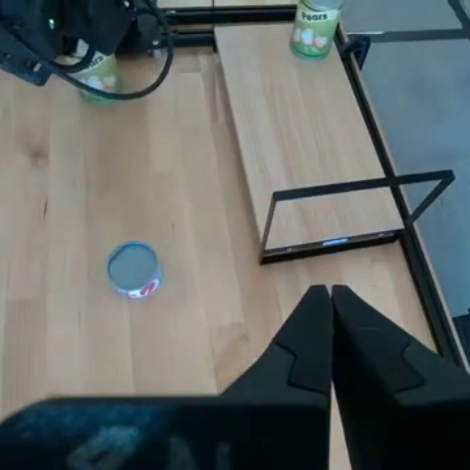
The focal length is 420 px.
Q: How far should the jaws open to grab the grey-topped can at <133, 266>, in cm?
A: approximately 6.2 cm
